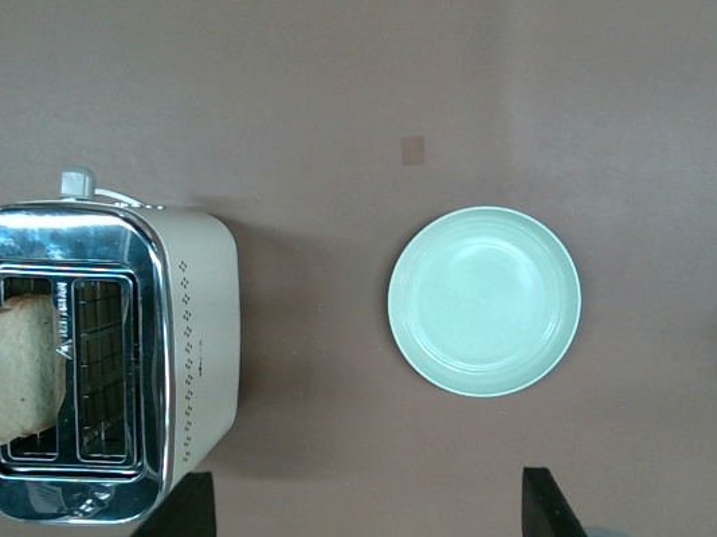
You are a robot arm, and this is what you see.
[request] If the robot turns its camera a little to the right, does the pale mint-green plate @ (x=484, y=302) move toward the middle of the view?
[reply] yes
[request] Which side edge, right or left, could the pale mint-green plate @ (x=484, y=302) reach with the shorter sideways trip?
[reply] right
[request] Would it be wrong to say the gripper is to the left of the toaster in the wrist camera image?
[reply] yes
